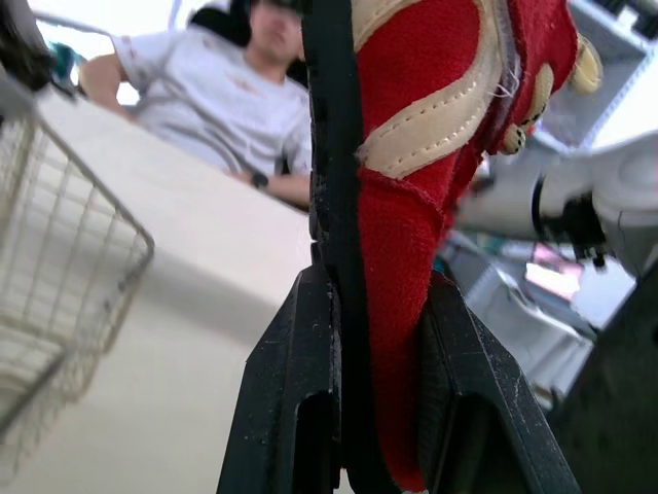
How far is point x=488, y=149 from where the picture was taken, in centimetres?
It's roughly 8.8 centimetres from the lens.

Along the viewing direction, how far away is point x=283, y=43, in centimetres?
Maybe 106.6 centimetres.

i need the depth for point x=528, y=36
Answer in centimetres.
It's 7.9 centimetres away.

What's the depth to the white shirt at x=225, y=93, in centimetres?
The white shirt at x=225, y=93 sits about 103.1 centimetres away.

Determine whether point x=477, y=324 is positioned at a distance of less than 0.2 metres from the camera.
Yes

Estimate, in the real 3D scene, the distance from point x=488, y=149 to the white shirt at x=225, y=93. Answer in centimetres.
Best guess: 105.9 centimetres.

